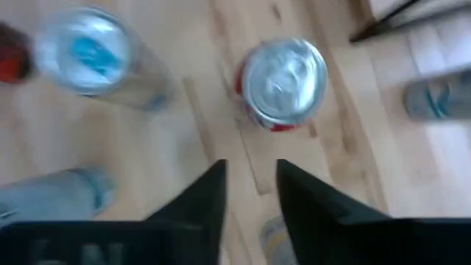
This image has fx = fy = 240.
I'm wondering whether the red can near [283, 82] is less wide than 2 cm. Nope.
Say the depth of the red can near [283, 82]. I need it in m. 0.155 m.
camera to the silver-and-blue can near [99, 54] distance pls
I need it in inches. 5.5 in.
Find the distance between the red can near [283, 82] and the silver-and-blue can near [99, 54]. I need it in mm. 113 mm.
